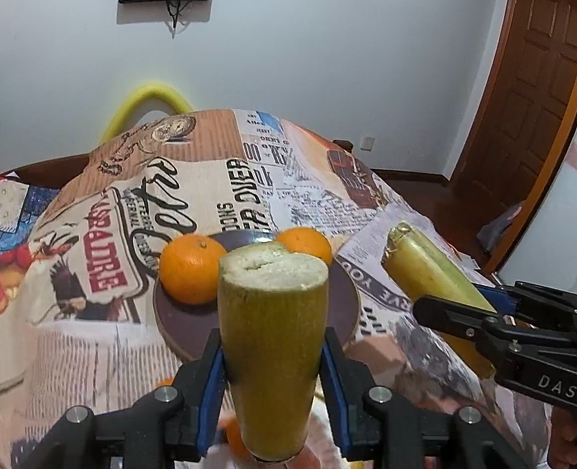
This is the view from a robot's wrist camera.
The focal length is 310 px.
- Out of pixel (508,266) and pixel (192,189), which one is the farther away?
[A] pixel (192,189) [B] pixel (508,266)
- B
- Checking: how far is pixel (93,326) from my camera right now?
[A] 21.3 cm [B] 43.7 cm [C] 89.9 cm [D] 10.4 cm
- A
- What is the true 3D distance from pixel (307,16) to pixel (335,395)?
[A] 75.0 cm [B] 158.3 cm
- B
